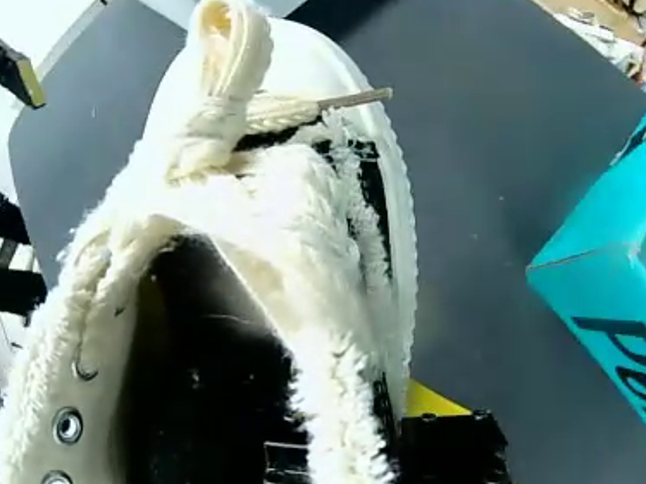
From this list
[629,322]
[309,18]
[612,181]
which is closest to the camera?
[629,322]

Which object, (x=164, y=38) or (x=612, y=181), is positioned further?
(x=164, y=38)

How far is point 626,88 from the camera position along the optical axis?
26.5 centimetres

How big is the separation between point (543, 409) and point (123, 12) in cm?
78.0

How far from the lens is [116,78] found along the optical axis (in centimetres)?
41.7

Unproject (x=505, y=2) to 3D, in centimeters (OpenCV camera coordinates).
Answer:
(19.5, -28.2, 31.4)

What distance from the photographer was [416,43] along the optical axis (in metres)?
0.33

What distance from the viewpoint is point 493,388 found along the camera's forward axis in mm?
258

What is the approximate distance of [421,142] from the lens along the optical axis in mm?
305

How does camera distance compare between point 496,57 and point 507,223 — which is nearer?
point 507,223

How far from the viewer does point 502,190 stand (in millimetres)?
282

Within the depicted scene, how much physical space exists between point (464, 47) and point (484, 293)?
248 mm

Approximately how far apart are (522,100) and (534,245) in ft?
0.47

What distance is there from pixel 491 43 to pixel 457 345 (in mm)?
302

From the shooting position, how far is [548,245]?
9.93 inches

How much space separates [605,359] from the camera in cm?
21.5

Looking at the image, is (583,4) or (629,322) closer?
(629,322)

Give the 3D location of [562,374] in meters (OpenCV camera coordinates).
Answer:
(0.199, 0.114, 0.244)

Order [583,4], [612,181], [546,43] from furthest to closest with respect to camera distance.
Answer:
1. [583,4]
2. [546,43]
3. [612,181]

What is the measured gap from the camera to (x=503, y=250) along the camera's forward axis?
274mm

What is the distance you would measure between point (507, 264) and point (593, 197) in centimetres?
9.5

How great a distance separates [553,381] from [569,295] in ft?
0.31

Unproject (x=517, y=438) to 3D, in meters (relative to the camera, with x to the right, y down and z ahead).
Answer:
(0.159, 0.170, 0.245)
